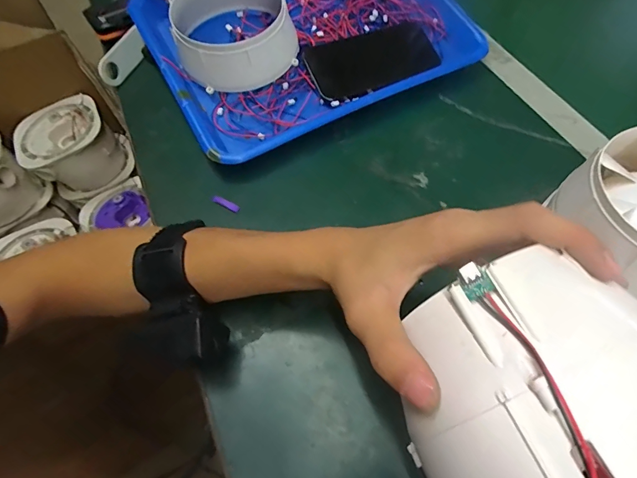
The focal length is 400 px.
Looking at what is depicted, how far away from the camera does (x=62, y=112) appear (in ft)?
2.383

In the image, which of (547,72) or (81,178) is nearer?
(81,178)

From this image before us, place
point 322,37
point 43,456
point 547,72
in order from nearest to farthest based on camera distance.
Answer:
point 322,37
point 43,456
point 547,72

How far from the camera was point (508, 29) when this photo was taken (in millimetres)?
932

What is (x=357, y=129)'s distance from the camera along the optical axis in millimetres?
398

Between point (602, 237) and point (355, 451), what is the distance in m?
0.211

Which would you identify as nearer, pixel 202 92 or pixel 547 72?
pixel 202 92

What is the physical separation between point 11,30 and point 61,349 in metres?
0.999

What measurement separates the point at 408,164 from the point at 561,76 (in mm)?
845

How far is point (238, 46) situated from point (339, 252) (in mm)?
251

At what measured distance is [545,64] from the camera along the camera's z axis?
95.7 centimetres

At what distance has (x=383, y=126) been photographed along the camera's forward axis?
402 millimetres

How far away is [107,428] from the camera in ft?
2.219

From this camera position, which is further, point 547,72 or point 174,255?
point 547,72

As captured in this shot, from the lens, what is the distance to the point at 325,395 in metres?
0.284

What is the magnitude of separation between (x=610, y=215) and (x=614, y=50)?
0.917 metres

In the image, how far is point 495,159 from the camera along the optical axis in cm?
37.8

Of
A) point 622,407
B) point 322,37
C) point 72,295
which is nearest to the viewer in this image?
point 622,407

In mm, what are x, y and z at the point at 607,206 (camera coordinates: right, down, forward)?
(183, -20, 237)

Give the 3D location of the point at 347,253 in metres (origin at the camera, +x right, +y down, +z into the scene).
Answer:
(0.018, 0.008, 0.232)

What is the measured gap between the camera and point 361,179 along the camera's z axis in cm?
39.4

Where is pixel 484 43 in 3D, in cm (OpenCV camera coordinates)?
(18.6, -21.7, 42.5)

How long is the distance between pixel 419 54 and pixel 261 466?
438 millimetres
